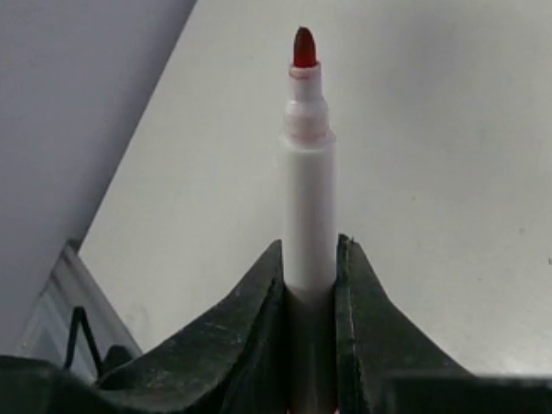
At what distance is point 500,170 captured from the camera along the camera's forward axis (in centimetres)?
41.5

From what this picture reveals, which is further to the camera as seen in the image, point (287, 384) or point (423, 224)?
point (423, 224)

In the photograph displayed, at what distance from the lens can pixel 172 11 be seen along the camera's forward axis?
0.78 m

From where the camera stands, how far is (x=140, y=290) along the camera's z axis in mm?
697

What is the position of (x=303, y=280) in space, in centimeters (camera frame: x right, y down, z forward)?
(0.5, 1.3, 11.6)

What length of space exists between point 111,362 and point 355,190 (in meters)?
0.32

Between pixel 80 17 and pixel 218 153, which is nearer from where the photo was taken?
pixel 218 153

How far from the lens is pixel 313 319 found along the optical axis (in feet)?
0.40

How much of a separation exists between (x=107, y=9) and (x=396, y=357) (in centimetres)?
72.4

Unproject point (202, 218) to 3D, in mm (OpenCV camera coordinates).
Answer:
(-68, 10, 644)

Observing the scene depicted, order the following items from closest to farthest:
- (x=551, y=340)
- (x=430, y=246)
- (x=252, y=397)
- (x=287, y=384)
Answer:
(x=252, y=397), (x=287, y=384), (x=551, y=340), (x=430, y=246)

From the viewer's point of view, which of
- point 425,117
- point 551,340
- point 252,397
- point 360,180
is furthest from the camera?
point 360,180

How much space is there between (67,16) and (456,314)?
20.69 inches

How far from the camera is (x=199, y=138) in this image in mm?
682

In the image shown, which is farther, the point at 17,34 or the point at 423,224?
the point at 17,34

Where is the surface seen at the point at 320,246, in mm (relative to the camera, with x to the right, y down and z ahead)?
(7, 7, 111)

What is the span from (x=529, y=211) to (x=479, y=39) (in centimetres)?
13.3

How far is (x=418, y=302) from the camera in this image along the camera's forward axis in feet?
1.44

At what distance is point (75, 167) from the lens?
800mm

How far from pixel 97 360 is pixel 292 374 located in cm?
63.8

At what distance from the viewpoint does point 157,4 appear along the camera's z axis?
76.3 centimetres

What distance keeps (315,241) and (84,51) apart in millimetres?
693

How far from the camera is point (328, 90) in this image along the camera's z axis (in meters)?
0.55
